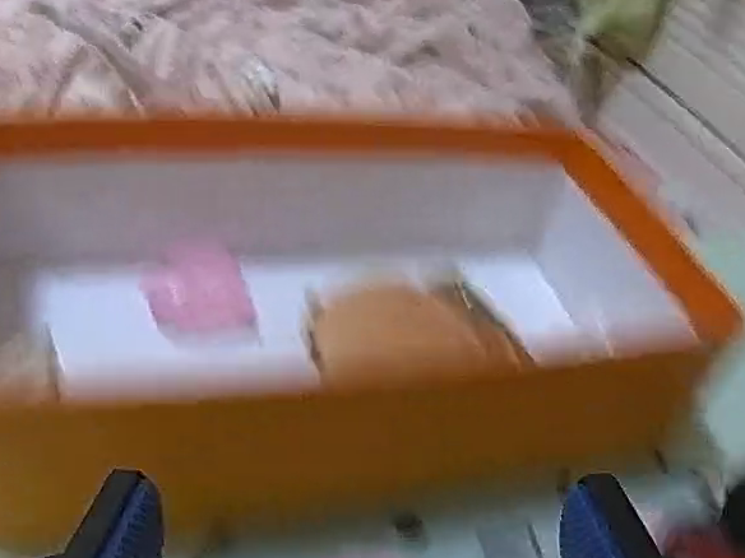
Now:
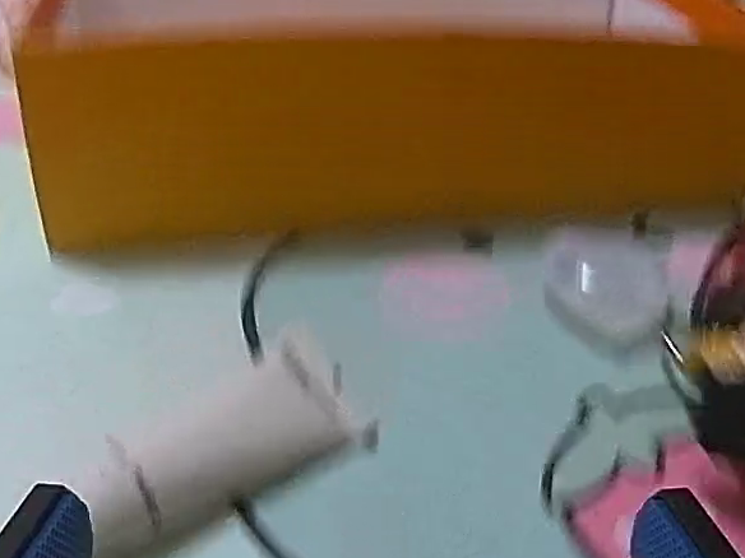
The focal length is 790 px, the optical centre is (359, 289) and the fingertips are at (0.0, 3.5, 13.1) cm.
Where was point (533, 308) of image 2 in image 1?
out of view
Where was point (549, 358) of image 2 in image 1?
out of view
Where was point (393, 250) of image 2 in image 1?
[326, 543]
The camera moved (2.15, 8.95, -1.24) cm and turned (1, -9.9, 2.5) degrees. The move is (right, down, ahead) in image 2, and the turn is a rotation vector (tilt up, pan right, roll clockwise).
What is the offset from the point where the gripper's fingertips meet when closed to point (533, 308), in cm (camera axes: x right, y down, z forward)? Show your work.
Match in image 1: out of view, so can't triangulate
Depth by eye ≈ 21.1 cm
Right of the camera = (x - centre x) × depth / focal length = (533 - 359) × 21.1 / 790 = 4.6 cm
Down from the camera = (y - centre y) × depth / focal length = (308 - 289) × 21.1 / 790 = 0.5 cm
From the fingertips = (right, down, depth) - fingertips = (4.6, 0.5, 21.1) - (0.0, 3.5, 13.1) = (4.6, -3.0, 8.0) cm
Is that point where the fingertips would close? no
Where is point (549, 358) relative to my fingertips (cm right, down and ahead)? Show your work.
Match in image 1: out of view, so can't triangulate
Depth by eye ≈ 19.6 cm
Right of the camera = (x - centre x) × depth / focal length = (549 - 359) × 19.6 / 790 = 4.7 cm
Down from the camera = (y - centre y) × depth / focal length = (358 - 289) × 19.6 / 790 = 1.7 cm
From the fingertips = (right, down, depth) - fingertips = (4.7, 1.7, 19.6) - (0.0, 3.5, 13.1) = (4.7, -1.8, 6.5) cm
Is that point where the fingertips would close? no
